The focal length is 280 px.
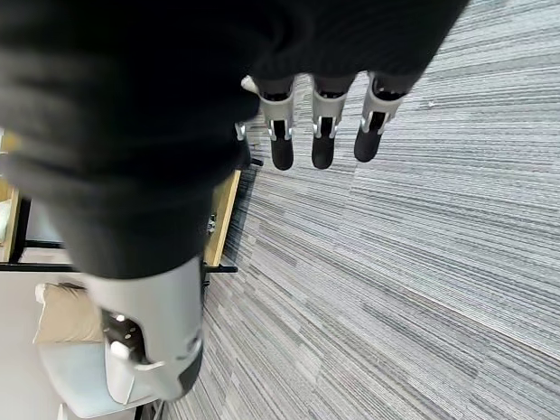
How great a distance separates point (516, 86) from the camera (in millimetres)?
567

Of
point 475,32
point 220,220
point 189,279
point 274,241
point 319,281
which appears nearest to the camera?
point 189,279

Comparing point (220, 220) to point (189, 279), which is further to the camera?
point (220, 220)

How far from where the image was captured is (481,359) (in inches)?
20.68

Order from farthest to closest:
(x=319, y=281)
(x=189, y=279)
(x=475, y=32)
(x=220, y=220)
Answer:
(x=220, y=220) → (x=319, y=281) → (x=475, y=32) → (x=189, y=279)

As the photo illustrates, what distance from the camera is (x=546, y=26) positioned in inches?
21.24

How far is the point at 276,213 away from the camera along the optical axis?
3.636 ft

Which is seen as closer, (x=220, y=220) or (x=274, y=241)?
(x=274, y=241)

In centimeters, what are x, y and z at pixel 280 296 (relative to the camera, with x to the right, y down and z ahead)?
(0.4, 31.5, 100.8)

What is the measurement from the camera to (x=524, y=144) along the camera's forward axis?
541 millimetres

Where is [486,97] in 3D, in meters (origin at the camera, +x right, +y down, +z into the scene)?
(0.428, -0.234, 0.606)

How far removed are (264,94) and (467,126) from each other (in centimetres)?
66.6

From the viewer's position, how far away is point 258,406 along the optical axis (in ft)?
3.257

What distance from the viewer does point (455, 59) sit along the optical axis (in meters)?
0.671

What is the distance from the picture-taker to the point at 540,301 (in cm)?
47.9

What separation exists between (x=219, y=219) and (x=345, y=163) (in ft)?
2.127

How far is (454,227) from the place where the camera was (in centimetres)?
60.9

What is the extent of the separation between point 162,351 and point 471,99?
767 millimetres

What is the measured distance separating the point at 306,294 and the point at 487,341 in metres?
0.488

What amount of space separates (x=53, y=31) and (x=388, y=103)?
0.382 ft

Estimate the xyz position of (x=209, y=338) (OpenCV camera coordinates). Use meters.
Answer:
(-0.351, 0.641, 1.372)

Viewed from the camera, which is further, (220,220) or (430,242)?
(220,220)

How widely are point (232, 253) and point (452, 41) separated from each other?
1.091 m
